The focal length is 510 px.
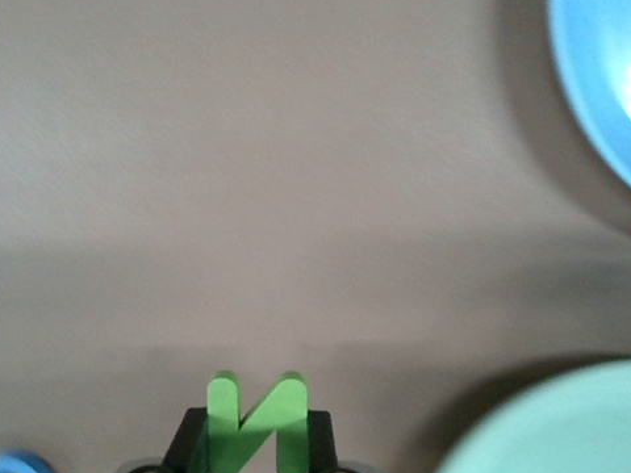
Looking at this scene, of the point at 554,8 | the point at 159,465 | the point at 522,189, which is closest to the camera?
the point at 159,465

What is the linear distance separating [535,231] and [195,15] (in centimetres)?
17.2

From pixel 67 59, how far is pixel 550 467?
0.277 m

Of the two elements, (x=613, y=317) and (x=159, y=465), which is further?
(x=613, y=317)

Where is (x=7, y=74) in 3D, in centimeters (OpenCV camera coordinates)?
(-13.2, -6.9, 21.3)

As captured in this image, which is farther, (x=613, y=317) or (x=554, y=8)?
(x=613, y=317)

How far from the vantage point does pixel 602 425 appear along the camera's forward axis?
0.744 feet

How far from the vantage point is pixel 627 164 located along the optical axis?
206 millimetres

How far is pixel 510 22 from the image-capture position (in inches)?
8.67

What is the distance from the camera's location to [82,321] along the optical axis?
22.1 cm

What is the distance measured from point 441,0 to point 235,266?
141mm

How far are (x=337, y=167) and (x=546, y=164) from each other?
0.294 ft

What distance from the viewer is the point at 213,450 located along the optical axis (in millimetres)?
145

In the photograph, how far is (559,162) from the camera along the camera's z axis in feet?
0.737

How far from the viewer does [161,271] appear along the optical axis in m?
0.221

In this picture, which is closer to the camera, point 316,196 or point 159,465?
point 159,465

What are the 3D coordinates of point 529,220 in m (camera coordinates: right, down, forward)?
(0.092, -0.007, 0.226)

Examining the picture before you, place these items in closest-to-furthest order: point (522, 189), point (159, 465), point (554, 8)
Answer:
point (159, 465), point (554, 8), point (522, 189)

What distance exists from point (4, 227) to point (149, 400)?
10.0 cm

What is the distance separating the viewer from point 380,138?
0.725 ft

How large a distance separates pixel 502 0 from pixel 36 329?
0.247m

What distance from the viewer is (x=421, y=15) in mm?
218

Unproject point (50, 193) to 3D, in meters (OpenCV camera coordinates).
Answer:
(-0.116, -0.019, 0.217)
